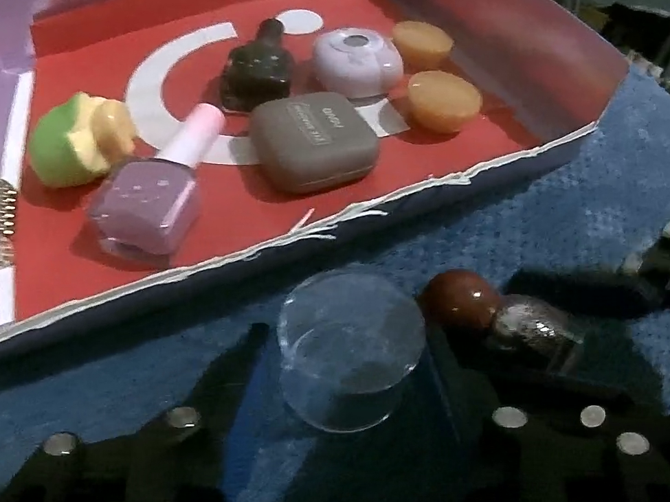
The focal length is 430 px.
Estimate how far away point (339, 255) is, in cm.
15.8
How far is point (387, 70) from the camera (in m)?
0.202
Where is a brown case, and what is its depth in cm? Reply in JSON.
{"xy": [316, 143], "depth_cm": 16.4}
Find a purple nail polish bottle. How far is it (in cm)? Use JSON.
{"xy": [150, 196], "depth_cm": 13.4}
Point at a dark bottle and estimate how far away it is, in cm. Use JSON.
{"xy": [257, 67], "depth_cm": 19.1}
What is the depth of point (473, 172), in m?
0.140
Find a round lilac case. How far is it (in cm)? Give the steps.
Pixel: (357, 62)
Edges: (312, 64), (403, 64)
Span in pixels = 403 - 312 = 91 px
Physical span ≈ 4.6 cm
Depth = focal length × physical span / span in pixels = 430 × 4.6 / 91 = 21.7 cm
